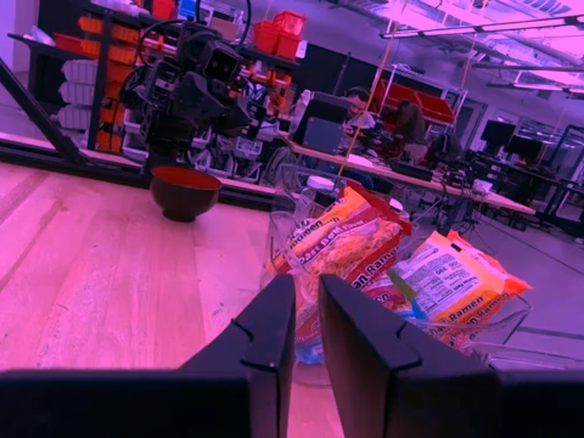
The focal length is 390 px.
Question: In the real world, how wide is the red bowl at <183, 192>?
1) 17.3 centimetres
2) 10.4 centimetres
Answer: 2

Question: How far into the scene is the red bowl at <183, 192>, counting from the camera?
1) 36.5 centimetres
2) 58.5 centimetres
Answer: 2

